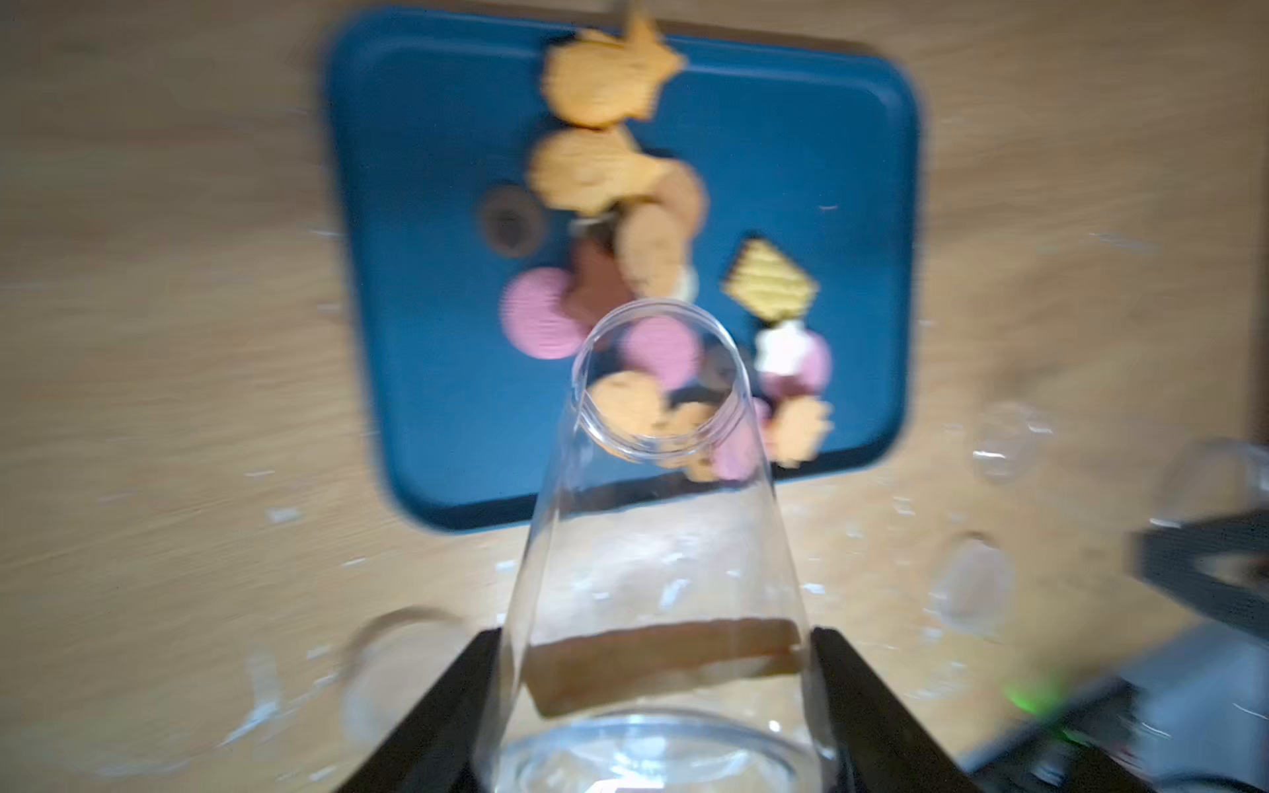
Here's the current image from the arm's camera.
Looking at the orange cookie located at <650, 246>, how wide is it? Measure in centimeters.
3.9 cm
the depth at the blue tray located at <795, 127>? Measure in centimeters.
25.0 cm
Compute the depth of the orange cookie located at <650, 246> in camera coordinates. Measure in centimeters.
22.2 cm
